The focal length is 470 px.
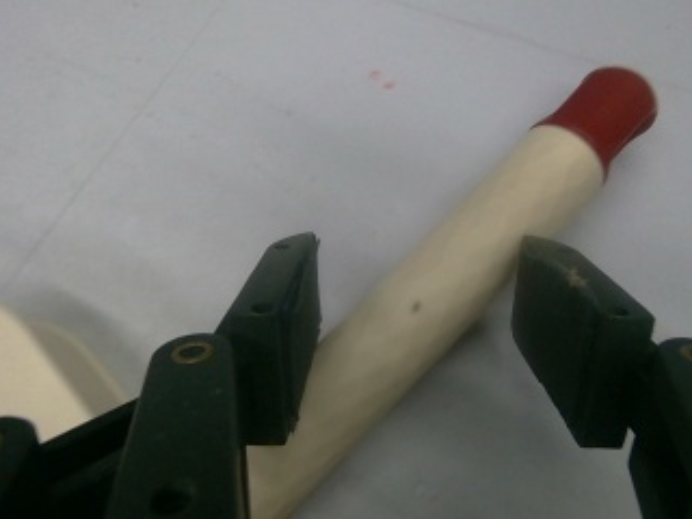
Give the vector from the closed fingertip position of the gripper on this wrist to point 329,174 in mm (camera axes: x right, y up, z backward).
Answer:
(-22, 31, -27)

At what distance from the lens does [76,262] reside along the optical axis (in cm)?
13.3

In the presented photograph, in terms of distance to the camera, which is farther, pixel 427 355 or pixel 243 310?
pixel 427 355

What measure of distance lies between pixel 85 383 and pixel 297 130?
3.51 inches

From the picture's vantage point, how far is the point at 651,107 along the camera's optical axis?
124mm

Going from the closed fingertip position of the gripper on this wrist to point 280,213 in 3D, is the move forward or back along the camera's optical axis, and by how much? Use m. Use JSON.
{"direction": "forward", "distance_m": 0.023}

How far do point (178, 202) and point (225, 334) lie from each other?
77mm

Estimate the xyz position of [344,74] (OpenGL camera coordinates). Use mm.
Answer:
(0, 60, -151)

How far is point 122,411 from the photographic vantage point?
0.068m

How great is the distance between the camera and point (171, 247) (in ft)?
0.436

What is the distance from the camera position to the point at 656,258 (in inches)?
4.83

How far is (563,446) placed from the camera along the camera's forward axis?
0.353ft

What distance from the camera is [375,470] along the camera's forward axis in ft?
0.357

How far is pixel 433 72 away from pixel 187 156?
0.267ft

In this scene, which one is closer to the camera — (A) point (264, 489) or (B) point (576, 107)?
(A) point (264, 489)

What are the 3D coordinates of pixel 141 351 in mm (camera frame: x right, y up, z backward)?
(-52, -23, -123)

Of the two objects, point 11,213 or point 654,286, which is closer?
point 654,286

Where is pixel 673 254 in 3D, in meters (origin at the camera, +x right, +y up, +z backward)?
(0.090, 0.001, -0.123)

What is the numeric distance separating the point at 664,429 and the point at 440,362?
0.202 feet

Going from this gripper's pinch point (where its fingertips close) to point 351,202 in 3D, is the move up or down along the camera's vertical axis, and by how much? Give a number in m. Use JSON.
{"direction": "up", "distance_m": 0.023}

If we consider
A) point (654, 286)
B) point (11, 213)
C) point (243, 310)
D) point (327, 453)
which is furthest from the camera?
point (11, 213)

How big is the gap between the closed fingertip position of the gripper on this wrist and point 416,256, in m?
0.008

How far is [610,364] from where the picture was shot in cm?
6.6

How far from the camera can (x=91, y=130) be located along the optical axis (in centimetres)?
14.9

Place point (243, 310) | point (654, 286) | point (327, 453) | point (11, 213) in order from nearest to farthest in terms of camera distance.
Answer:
point (243, 310) < point (327, 453) < point (654, 286) < point (11, 213)

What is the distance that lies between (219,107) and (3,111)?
6.8cm

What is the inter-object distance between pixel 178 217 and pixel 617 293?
112 millimetres
